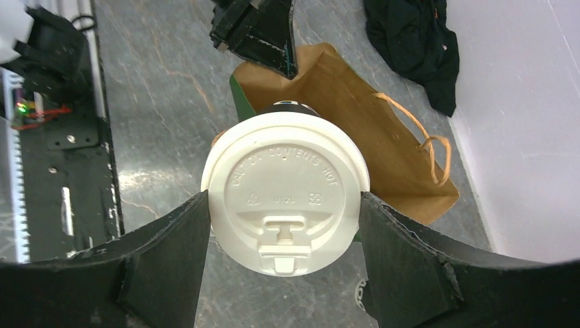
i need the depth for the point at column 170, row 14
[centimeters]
55.6 cm
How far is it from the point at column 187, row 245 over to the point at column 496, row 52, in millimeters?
728 mm
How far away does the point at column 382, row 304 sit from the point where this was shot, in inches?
4.3 in
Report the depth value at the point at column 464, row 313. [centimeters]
6.1 cm
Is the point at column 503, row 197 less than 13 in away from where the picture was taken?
no
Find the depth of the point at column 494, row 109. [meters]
0.624 m
